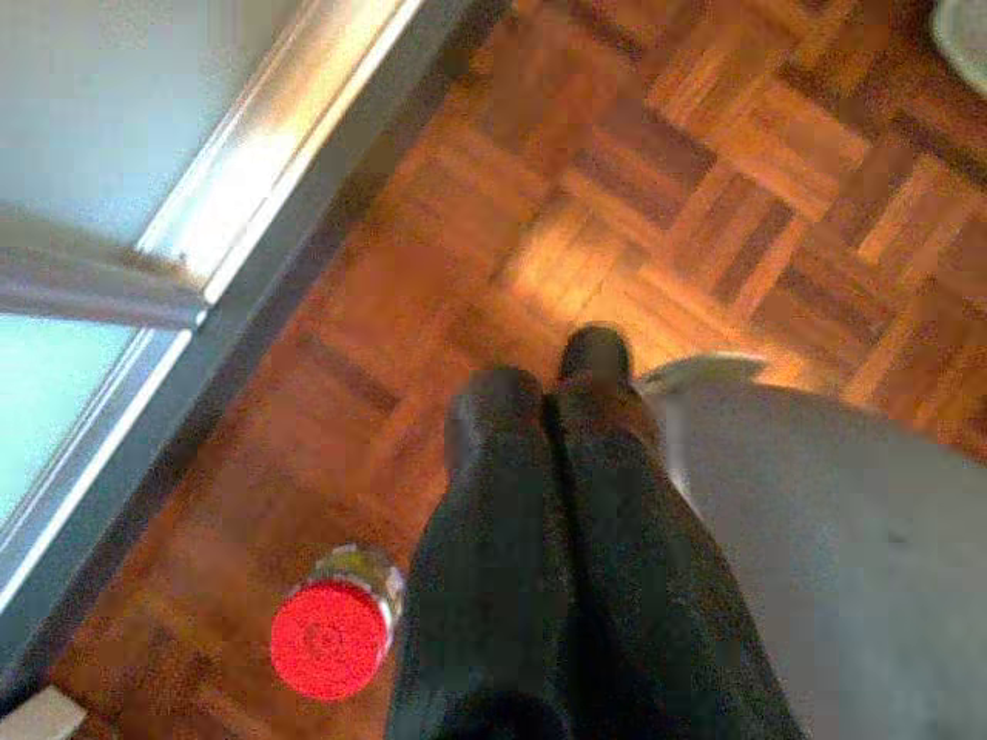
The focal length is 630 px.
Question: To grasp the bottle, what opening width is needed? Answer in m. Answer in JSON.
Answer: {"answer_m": 0.090}

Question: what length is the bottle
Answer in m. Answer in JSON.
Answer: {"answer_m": 0.145}

